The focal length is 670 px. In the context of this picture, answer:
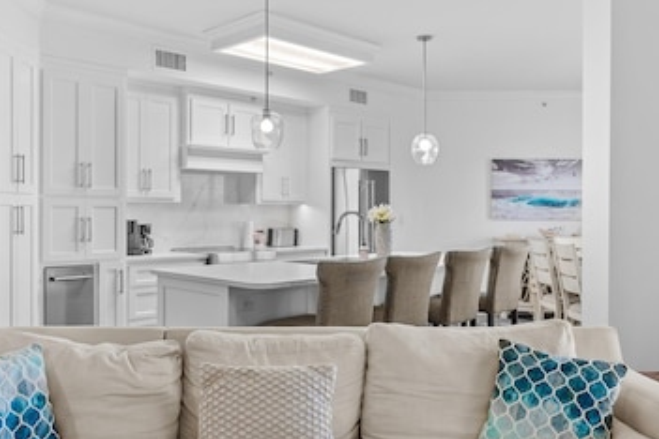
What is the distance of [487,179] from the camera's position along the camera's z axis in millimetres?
7946

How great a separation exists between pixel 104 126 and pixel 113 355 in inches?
123

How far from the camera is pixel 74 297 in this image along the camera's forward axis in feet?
16.0

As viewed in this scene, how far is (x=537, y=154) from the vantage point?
7960mm

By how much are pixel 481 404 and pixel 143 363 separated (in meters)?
1.18

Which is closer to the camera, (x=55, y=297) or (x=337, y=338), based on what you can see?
(x=337, y=338)

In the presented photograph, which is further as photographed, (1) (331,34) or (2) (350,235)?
(2) (350,235)

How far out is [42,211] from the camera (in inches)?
184

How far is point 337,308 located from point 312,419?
4.57 ft

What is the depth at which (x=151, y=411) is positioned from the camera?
88.7 inches

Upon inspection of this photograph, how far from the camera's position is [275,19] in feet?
15.8

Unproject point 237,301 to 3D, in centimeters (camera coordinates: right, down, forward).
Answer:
(-51, 45, 369)

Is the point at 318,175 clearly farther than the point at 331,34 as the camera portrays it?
Yes

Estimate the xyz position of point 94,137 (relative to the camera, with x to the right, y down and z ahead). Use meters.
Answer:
(-1.76, -0.61, 4.99)

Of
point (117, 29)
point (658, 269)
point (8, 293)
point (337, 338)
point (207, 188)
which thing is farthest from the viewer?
point (207, 188)

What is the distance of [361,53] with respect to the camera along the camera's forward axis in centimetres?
538

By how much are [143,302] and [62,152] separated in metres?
1.36

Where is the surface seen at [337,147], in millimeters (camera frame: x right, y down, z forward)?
(72, -742, 6909)

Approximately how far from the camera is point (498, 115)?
793 cm

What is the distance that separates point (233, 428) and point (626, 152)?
2.52 metres

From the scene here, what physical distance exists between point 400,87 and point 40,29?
159 inches

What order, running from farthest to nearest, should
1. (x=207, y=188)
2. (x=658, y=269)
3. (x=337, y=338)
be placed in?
(x=207, y=188)
(x=658, y=269)
(x=337, y=338)

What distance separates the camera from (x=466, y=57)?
621cm
